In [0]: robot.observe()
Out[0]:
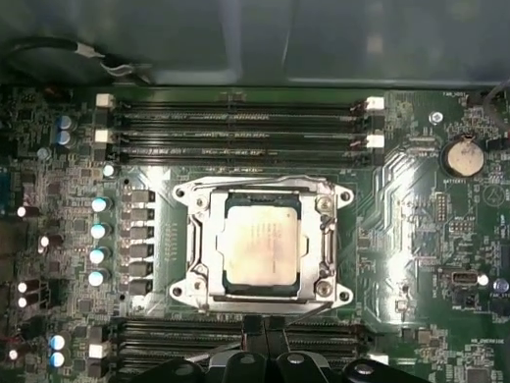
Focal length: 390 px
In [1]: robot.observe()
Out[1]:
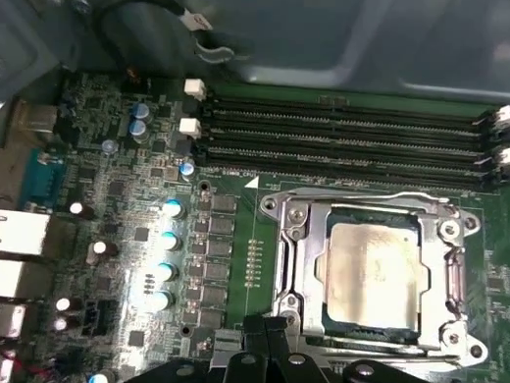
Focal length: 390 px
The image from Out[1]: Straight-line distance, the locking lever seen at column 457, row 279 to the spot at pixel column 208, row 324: 111 millimeters.
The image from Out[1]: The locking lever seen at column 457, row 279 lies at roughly 174 millimeters from the camera.
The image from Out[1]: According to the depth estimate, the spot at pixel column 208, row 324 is 171 millimeters from the camera.
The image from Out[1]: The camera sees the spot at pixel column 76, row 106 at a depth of 196 millimeters.
